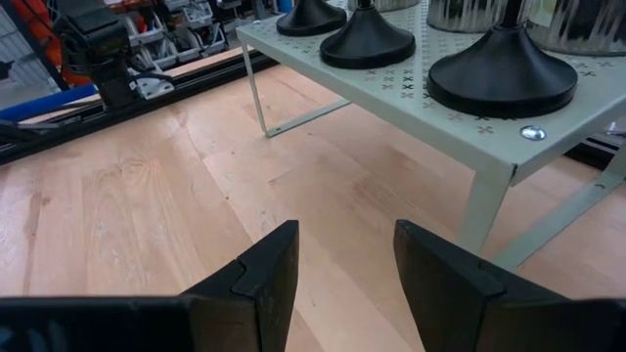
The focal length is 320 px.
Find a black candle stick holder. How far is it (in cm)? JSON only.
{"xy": [501, 79], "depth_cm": 14.1}
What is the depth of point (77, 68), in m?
0.461
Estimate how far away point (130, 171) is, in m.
0.400
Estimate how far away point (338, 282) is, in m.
0.244
